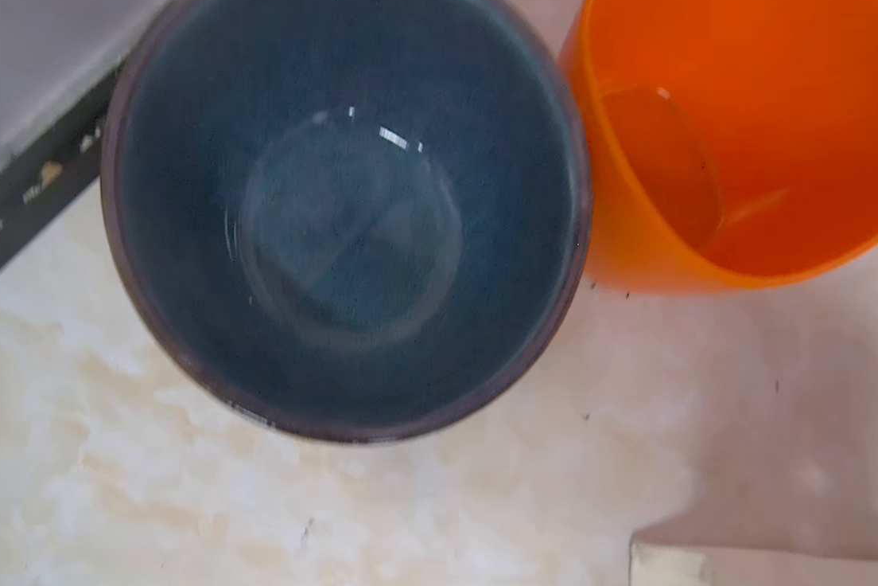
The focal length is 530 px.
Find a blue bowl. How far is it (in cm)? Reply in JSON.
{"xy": [347, 156], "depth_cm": 20.9}
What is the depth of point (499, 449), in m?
0.214
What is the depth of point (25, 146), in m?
0.210
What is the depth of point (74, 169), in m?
0.209
